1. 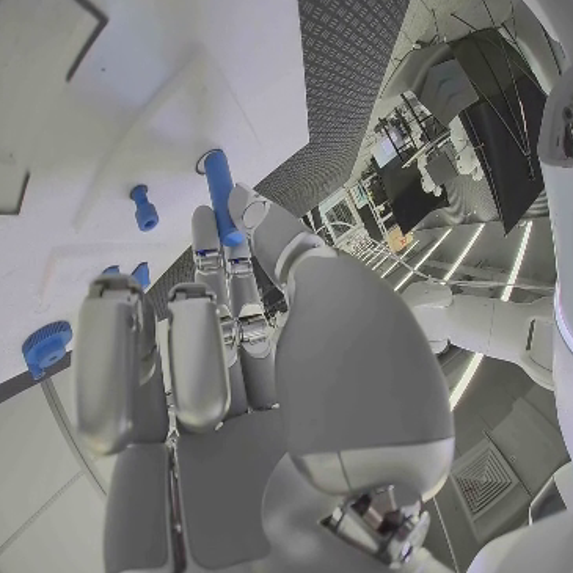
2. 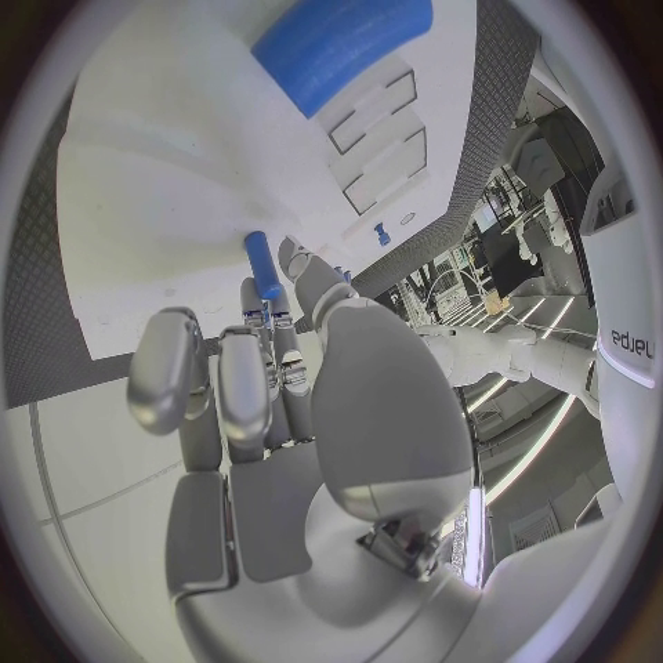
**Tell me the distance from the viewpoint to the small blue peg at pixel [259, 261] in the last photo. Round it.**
12cm

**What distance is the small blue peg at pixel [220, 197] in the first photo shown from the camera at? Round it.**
12cm

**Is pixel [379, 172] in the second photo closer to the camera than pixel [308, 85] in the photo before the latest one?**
Yes

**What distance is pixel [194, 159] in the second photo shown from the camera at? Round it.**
6cm

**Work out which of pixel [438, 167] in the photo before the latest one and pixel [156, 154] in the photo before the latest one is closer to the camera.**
Pixel [156, 154] in the photo before the latest one

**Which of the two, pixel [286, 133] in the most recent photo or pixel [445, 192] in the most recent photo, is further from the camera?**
Pixel [445, 192] in the most recent photo

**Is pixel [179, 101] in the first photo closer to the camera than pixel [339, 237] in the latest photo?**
Yes

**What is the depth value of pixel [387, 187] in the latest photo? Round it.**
13cm

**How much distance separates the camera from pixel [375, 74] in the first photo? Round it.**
16cm

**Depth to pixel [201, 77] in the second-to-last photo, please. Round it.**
8cm

